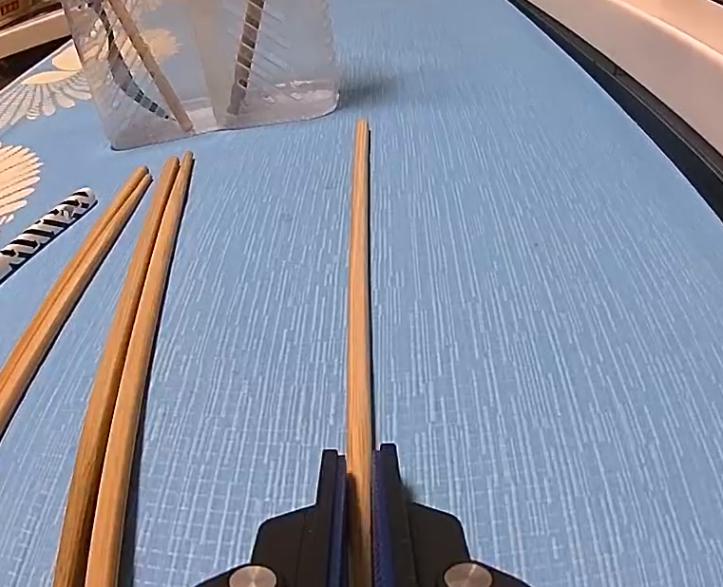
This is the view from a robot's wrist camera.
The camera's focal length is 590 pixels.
[request] Need depth of the single chopstick at (358, 312) from the camera. [centimetres] Roughly is fine.
[reply] 17 cm, roughly.
[request] the depth at the bench at (546, 274), in centimetres? Roughly is fine.
[reply] Roughly 18 cm from the viewpoint.
[request] Would you say the spot at (690, 64) or the spot at (272, 160) is farther from the camera?
[reply] The spot at (272, 160), I'd say.
[request] What's the distance to the spot at (270, 29) from the camera position, in centimetres? Roughly is fine.
[reply] The camera is 28 cm from the spot at (270, 29).
[request] Assess if the spot at (232, 267) is at a larger distance from the camera than the spot at (599, 510).
[reply] yes
[request] From this vantage point, how far off is the spot at (570, 28), in centimetres? Roughly is fine.
[reply] It's about 36 cm away.
[request] What distance is the spot at (81, 189) from the camera at, in centimetres? Roughly is fine.
[reply] The depth is 27 cm.
